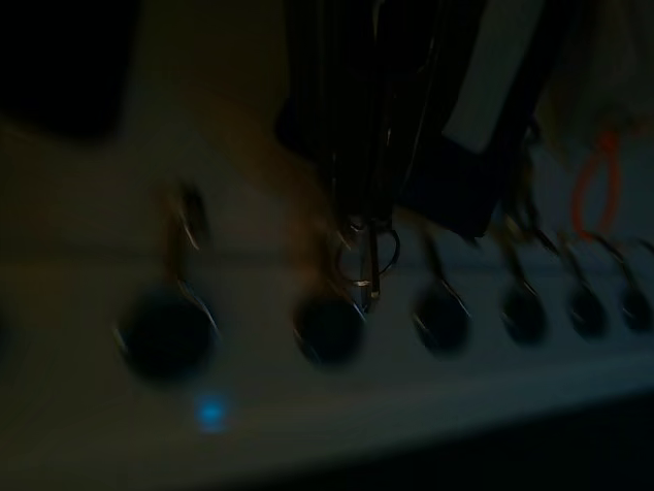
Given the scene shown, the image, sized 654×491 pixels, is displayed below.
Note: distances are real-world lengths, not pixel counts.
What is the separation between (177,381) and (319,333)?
0.044 meters

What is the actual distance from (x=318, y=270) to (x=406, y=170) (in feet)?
0.191

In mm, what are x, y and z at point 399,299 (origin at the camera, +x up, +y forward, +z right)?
(-19, 145, 26)

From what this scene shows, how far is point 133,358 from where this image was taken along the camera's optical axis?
0.348ft

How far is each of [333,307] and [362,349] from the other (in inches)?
0.69

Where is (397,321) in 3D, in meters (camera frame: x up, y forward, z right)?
(-0.027, 0.144, 0.025)

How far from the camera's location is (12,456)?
0.094 metres

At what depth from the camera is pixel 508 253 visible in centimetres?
17.3

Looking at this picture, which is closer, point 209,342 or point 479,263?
point 209,342

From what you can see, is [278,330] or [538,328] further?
[538,328]

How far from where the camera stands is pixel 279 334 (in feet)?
0.406

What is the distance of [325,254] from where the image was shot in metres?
0.134

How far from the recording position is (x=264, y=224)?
12.6cm

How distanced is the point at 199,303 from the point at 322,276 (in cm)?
3.9

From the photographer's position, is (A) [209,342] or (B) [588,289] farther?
(B) [588,289]

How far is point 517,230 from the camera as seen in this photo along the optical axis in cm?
17.6

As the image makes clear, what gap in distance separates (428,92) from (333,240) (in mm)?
73

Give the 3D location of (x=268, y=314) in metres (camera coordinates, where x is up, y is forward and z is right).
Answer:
(-0.021, 0.123, -0.018)

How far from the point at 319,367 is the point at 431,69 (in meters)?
0.093

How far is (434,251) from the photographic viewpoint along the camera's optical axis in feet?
0.511

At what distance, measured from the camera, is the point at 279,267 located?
0.414ft
